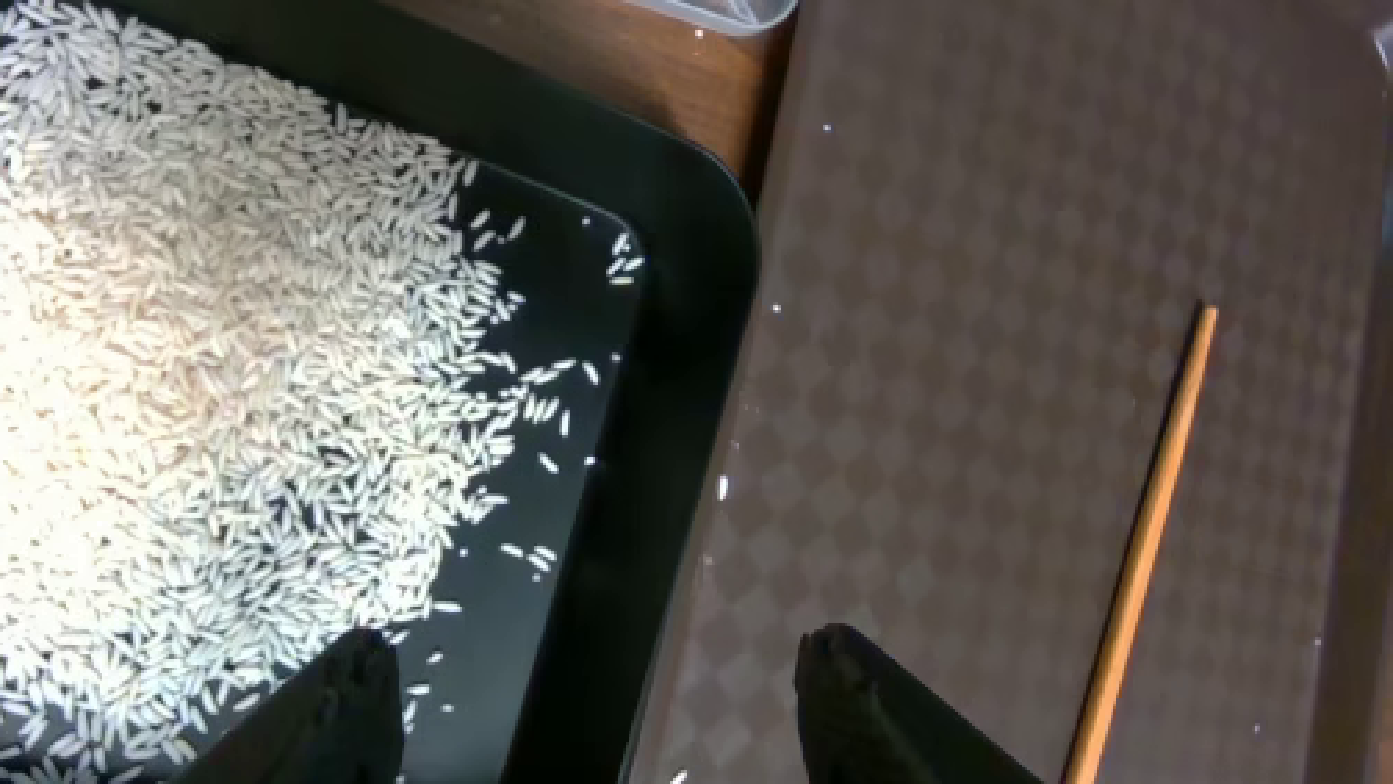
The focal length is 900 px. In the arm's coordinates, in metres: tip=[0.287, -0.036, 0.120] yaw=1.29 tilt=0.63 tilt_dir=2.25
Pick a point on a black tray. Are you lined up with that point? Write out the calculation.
Black tray: at (549, 641)
Spot straight below the gripper: (377, 519)
Error right in the image ≈ 0.045 m
Error up in the image ≈ -0.033 m
Image right, in the arm's axes = (cos(yaw), sin(yaw)) = (cos(1.29), sin(1.29)) = (0.277, 0.961)
Image up, in the arm's axes = (-sin(yaw), cos(yaw)) = (-0.961, 0.277)
Move = error right · image right + error up · image up = 0.045 · (0.277, 0.961) + (-0.033) · (-0.961, 0.277) = (0.044, 0.034) m
Target = tip + move = (0.287, -0.036) + (0.044, 0.034) = (0.331, -0.002) m
Distance to move = √(0.044² + 0.034²) = 0.056 m
Lined up (within 0.02 m)? 0.056 ≥ 0.02, so no
